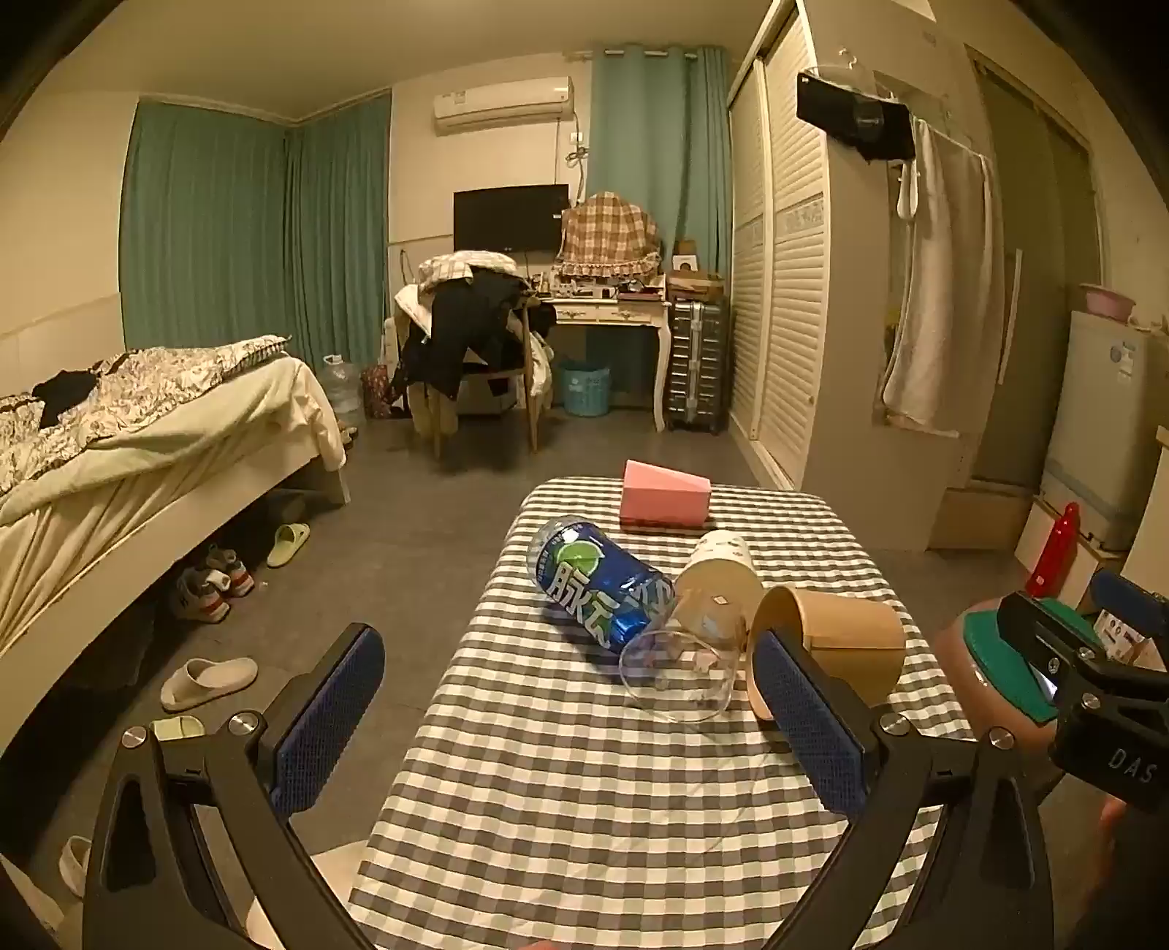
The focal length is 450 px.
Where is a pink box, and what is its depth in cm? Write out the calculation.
Position in the image: (661, 494)
Edges: (662, 528), (668, 468)
Apparent span = √((668 - 662)² + (528 - 468)²) = 60 px
True span ≈ 6.3 cm
Depth = focal length × true span / apparent span = 450 × 6.3 / 60 = 47.2 cm
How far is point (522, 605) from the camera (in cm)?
35.8
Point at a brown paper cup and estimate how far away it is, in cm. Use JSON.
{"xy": [832, 647], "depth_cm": 20.8}
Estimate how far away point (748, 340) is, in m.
1.982
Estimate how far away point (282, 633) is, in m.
0.948
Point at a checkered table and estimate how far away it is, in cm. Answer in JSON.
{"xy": [556, 804], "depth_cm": 20.2}
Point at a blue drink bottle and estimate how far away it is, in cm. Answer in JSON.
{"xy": [595, 582], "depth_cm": 29.6}
